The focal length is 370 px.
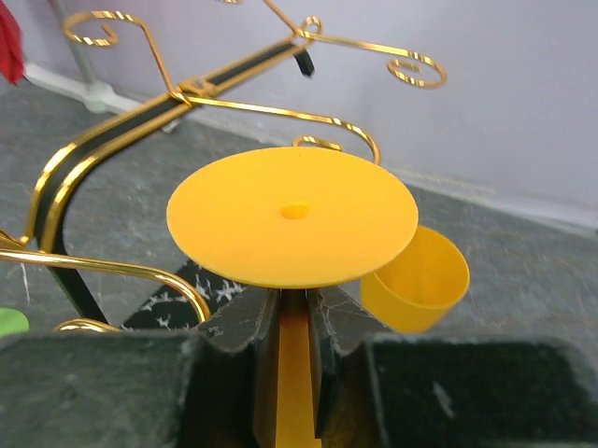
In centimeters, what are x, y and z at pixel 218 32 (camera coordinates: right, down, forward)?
(-12.4, -29.6, 55.5)

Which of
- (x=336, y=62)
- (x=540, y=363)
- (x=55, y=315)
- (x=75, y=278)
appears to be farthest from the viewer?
(x=336, y=62)

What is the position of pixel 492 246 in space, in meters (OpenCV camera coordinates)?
(0.289, 0.032, 0.540)

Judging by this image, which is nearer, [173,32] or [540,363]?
[540,363]

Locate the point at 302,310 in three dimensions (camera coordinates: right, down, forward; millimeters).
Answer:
(1, 26, 112)

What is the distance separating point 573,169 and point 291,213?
59.7 cm

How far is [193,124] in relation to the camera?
679 mm

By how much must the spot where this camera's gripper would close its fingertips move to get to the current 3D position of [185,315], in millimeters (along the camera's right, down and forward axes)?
(-125, 85, 259)

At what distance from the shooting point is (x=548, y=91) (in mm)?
470

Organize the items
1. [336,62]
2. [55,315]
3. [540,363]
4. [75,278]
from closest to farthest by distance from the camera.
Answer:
[540,363], [75,278], [55,315], [336,62]

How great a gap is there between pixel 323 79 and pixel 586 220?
48.7cm

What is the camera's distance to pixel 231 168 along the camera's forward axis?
0.129 meters

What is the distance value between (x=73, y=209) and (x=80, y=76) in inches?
13.12

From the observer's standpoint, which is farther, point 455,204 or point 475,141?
point 455,204

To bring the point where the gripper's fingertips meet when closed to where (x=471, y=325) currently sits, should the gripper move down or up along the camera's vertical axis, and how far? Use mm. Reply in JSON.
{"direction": "down", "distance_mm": 108}

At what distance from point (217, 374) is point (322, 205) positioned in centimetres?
7.5

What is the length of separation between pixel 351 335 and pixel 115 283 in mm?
447

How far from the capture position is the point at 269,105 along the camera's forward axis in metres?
0.610

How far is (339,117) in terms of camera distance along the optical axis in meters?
0.585

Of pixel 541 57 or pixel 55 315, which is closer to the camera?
pixel 55 315

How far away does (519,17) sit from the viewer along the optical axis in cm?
42.3

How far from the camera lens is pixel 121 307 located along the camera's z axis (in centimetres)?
42.9

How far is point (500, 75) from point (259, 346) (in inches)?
21.17

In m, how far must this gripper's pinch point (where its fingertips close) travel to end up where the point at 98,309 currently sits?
0.164

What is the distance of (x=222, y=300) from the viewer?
0.425 m

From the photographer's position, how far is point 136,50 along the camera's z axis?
0.633m

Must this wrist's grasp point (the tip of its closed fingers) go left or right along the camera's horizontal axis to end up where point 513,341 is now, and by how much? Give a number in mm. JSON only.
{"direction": "right", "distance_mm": 22}
